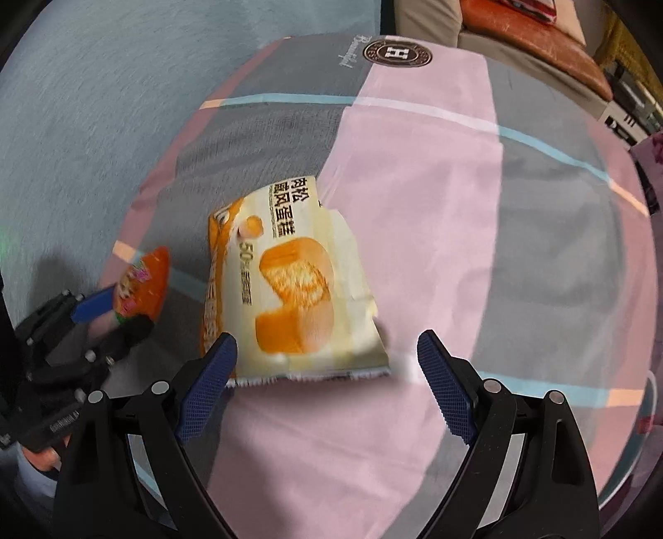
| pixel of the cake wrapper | <289, 290> |
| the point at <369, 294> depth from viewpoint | 13.6 centimetres |
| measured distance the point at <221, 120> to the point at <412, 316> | 25.8 centimetres |
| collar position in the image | Collar not found |
